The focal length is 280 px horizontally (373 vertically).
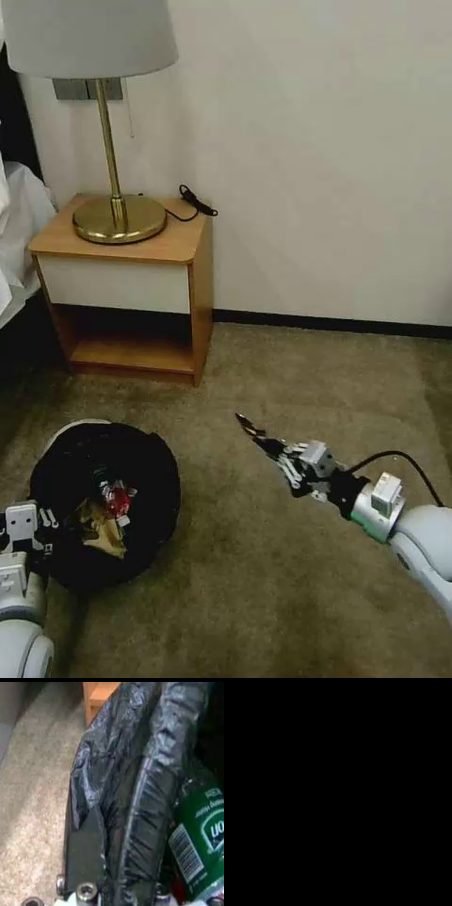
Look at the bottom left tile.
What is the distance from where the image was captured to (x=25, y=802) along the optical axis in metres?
0.544

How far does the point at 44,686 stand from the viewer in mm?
883

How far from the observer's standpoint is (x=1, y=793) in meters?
0.562

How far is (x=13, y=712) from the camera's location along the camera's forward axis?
71.2 centimetres

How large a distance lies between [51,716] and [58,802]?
0.285m

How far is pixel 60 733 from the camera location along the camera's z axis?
0.706m

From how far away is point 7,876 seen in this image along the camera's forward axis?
42.8 cm

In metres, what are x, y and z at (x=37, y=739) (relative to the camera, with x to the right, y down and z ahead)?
(-0.188, -0.103, 0.690)

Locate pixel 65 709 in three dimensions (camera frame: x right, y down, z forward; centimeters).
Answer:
(-13.4, -17.8, 78.2)

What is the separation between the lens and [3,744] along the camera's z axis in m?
0.631

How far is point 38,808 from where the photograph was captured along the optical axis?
0.531m

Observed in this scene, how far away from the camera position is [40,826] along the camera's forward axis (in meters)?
0.500

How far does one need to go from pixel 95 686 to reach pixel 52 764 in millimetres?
179

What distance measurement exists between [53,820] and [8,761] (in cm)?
20.4

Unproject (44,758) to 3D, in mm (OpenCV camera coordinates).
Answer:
(-160, -62, 638)
